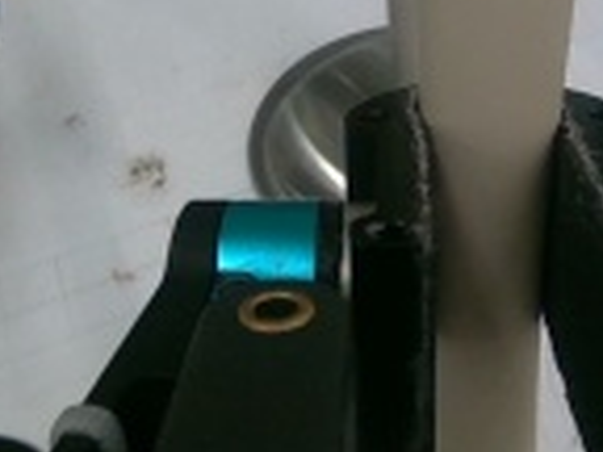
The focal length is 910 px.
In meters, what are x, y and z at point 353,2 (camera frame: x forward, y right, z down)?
(0.471, 0.028, -0.118)

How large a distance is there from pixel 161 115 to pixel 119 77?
38 mm

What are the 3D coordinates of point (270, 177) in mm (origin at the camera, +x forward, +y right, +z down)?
(399, -13, -22)

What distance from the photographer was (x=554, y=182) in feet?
0.303

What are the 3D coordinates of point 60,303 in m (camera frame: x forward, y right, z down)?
(0.376, -0.094, 0.030)

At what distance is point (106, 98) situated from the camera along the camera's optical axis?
0.446 meters

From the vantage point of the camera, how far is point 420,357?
0.078 m

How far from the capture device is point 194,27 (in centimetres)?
47.1

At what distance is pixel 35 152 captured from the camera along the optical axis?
0.429 m

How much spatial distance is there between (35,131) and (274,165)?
0.391 feet

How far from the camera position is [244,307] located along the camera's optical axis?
7.0 cm

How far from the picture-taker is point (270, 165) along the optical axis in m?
0.403

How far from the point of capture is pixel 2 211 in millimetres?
410

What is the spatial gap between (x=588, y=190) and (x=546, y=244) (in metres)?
0.016

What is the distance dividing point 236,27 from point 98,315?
17.5cm

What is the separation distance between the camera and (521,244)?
0.095 m
